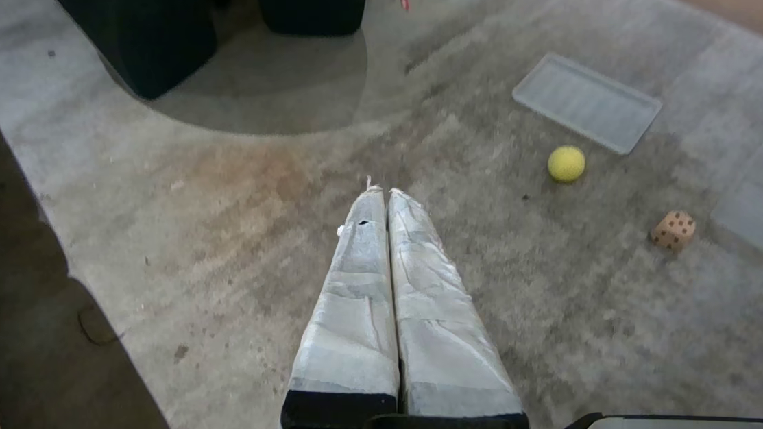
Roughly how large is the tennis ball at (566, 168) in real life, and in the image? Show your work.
Real size ~ 6.8 cm
Edge pixels: (566, 146), (566, 181)
Size in the image = 181 - 146 = 35 px
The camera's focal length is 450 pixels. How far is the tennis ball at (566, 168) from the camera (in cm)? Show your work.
Distance = focal length * real size / size in the image = 450 * 6.8 / 35 = 87.4 cm
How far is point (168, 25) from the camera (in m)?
0.927
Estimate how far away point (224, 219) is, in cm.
85.6
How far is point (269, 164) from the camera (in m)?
0.921
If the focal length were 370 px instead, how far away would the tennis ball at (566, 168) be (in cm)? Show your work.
Distance = focal length * real size / size in the image = 370 * 6.8 / 35 = 71.9 cm
